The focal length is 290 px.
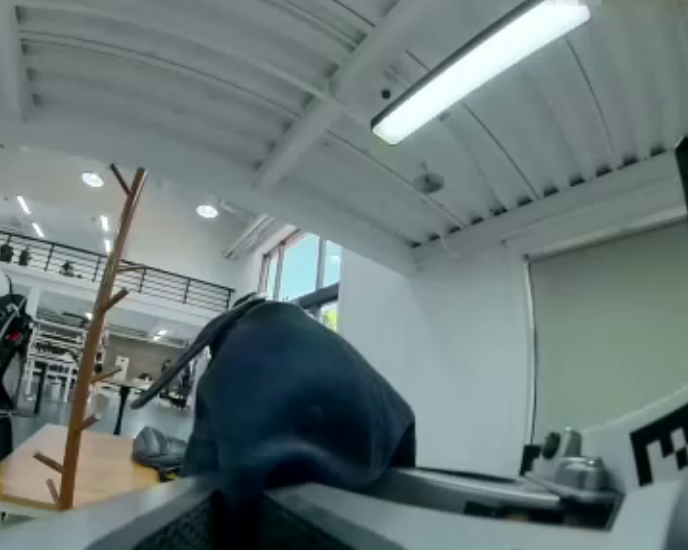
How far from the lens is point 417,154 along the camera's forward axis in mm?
2229

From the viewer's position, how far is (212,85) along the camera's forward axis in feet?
5.237

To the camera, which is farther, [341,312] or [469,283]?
[341,312]

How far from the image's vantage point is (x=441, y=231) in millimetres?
3137

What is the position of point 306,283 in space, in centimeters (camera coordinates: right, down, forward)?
(-67.5, 15.2, 541.6)

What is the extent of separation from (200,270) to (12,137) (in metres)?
5.491

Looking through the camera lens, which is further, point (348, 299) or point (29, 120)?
point (348, 299)

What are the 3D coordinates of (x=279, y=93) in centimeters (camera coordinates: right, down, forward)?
(-32.5, -114.8, 171.1)

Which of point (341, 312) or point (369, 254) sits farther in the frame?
point (341, 312)

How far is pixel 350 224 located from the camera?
2897 mm

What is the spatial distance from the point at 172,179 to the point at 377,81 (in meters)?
1.573

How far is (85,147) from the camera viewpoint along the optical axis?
1.510 meters

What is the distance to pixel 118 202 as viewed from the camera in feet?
17.735

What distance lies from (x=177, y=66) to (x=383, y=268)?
10.006 ft

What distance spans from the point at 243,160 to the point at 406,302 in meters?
2.302

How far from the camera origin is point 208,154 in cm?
206.4

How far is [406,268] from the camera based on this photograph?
11.111 ft
